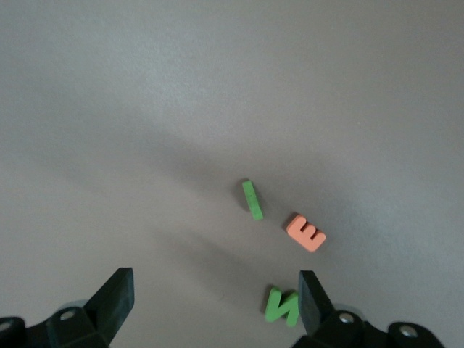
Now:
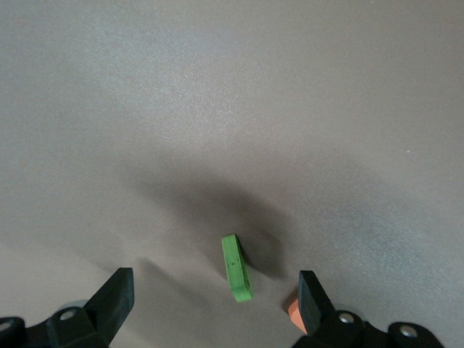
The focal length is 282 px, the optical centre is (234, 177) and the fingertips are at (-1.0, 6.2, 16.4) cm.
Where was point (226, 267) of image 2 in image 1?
[246, 198]
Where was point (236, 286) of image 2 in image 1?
[253, 208]
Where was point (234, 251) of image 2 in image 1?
[251, 189]
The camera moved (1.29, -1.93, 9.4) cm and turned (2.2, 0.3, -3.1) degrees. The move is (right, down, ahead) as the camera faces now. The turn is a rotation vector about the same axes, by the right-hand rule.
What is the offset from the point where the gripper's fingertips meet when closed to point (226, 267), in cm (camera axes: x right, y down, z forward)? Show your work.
In image 1: (246, 198)
Lens distortion: small
Corrected for the turn = (246, 198) rotated by (-2.2, -0.3, 3.1) degrees = (243, 209)
Shift in y = 209 − 267 = -58 px
Pixels from centre = 209 − 177 = 32 px
Depth = (focal length × move down − pixels from centre × move ahead) ÷ shift = (282 × (-1.93) − 32 × 9.4) ÷ (-58) = (-544.26 − 300.8) ÷ (-58) = -845.06 ÷ (-58) = 14.6 cm
Right of the camera = (x − centre x) × depth ÷ focal length = (226 − 234) × 14.6 ÷ 282 = -0.4 cm
Down from the camera = (y − centre y) × depth ÷ focal length = (267 − 177) × 14.6 ÷ 282 = 4.7 cm
From the fingertips = (right, down, depth) − fingertips = (-0.4, 4.7, 14.6) − (-1.0, 6.2, 16.4) = (0.6, -1.5, -1.8) cm
Between the fingers? maybe
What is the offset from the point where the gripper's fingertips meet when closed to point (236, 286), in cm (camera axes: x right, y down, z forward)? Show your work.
In image 1: (253, 208)
Lens distortion: small
Corrected for the turn = (253, 208) rotated by (-2.2, -0.3, 3.1) degrees = (250, 220)
Shift in y = 220 − 286 = -66 px
Pixels from centre = 220 − 177 = 43 px
Depth = (focal length × move down − pixels from centre × move ahead) ÷ shift = (282 × (-1.93) − 43 × 9.4) ÷ (-66) = (-544.26 − 404.2) ÷ (-66) = -948.46 ÷ (-66) = 14.4 cm
Right of the camera = (x − centre x) × depth ÷ focal length = (236 − 234) × 14.4 ÷ 282 = 0.1 cm
Down from the camera = (y − centre y) × depth ÷ focal length = (286 − 177) × 14.4 ÷ 282 = 5.6 cm
From the fingertips = (right, down, depth) − fingertips = (0.1, 5.6, 14.4) − (-1.0, 6.2, 16.4) = (1.1, -0.6, -2.0) cm
Between the fingers? yes
